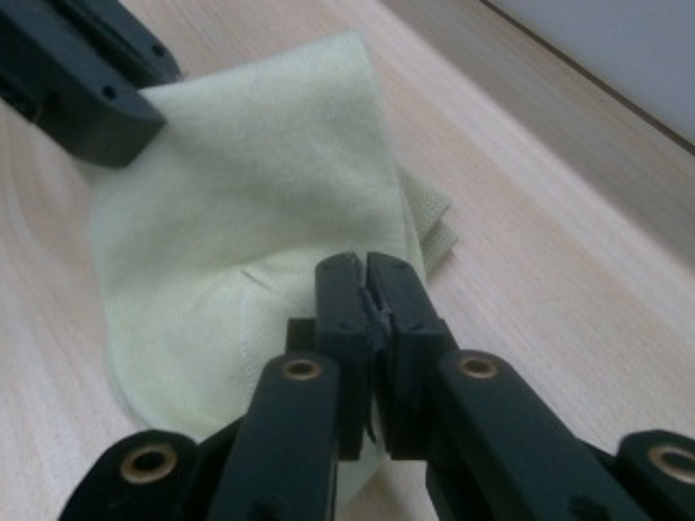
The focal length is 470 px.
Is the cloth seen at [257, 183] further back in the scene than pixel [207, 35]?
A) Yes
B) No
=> B
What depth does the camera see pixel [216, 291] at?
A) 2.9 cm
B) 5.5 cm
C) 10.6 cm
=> C
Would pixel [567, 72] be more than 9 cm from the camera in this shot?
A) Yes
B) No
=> A
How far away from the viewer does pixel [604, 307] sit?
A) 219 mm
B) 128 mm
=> B
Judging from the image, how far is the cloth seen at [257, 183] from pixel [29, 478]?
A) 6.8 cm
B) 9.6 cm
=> B
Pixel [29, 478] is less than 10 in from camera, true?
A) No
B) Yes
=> B
